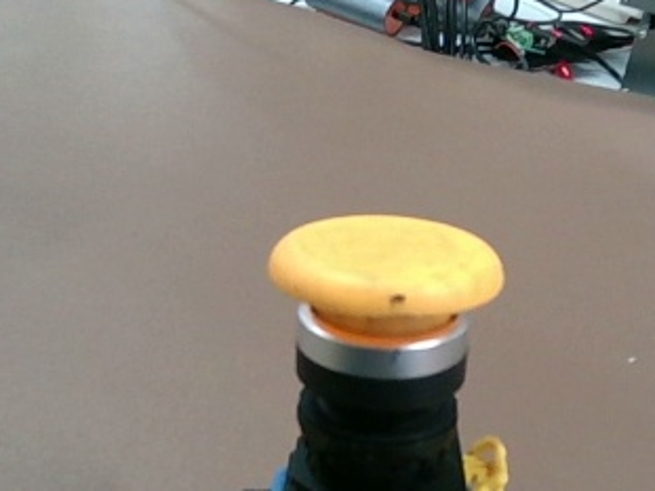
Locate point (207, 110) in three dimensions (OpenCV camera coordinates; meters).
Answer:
(-0.065, -0.074, 0.464)

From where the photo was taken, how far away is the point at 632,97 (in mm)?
547

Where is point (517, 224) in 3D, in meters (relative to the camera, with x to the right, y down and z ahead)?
(0.090, -0.010, 0.382)

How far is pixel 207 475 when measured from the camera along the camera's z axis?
0.226 m

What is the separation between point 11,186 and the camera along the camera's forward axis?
1.181 ft

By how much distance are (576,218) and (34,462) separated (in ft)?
0.890

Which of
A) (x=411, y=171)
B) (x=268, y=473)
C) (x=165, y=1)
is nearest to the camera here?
(x=268, y=473)

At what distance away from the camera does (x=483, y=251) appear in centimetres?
13.0

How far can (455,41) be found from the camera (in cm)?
66.0

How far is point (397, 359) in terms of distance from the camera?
12.3 centimetres

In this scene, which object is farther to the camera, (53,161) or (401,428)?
(53,161)

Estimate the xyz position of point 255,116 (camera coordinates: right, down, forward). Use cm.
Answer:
(-3.9, -7.2, 46.6)

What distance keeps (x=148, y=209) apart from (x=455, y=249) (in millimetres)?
246

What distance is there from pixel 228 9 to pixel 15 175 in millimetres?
335

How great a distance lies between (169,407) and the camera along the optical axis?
0.249 metres

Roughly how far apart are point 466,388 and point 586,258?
122 millimetres

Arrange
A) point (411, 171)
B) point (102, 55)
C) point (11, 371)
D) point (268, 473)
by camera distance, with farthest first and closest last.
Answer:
point (102, 55) → point (411, 171) → point (11, 371) → point (268, 473)

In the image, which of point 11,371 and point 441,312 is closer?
point 441,312

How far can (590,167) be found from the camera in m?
0.456

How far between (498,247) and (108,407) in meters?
0.185

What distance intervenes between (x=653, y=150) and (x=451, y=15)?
0.802 feet

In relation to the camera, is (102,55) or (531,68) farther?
(531,68)

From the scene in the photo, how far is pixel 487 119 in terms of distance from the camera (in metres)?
0.507
